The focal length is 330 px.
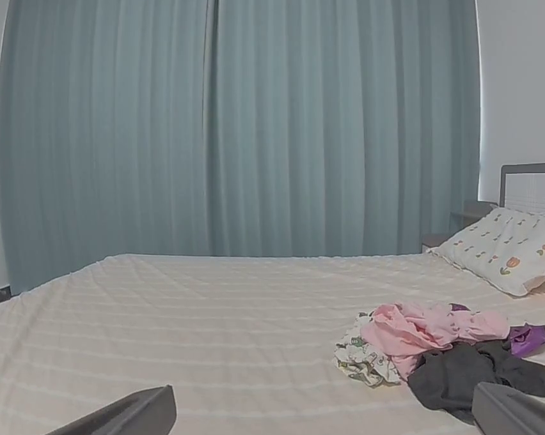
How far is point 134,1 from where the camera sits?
189.3cm

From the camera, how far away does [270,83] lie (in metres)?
1.856

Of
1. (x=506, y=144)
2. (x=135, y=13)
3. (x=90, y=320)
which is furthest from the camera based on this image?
(x=135, y=13)

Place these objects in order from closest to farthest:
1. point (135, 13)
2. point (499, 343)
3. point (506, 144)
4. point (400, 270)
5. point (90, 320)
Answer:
point (499, 343) → point (90, 320) → point (400, 270) → point (506, 144) → point (135, 13)

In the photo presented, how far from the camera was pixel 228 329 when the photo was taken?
806mm

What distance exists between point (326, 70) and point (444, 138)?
2.640ft

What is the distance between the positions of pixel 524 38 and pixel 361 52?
0.894 m

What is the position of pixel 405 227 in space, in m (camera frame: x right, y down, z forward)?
(0.791, 0.059, 1.886)

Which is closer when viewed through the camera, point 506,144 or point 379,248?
point 506,144

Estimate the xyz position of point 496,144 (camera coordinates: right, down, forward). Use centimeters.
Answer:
(120.6, -41.3, 154.3)

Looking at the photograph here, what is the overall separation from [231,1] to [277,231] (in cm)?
142.7

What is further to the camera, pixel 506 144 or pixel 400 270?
pixel 506 144

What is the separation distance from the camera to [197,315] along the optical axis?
91.2cm

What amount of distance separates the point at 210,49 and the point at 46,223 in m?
1.612

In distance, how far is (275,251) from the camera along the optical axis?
6.423 ft

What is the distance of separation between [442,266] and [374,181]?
0.733 m

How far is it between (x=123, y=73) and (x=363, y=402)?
2.192 meters

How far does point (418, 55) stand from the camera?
5.697 feet

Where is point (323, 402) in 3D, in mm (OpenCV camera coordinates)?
(78, 308, 503)

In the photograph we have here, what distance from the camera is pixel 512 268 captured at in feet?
3.016

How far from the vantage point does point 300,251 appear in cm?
194.2

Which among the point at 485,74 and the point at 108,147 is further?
the point at 108,147

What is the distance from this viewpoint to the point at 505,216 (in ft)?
4.181
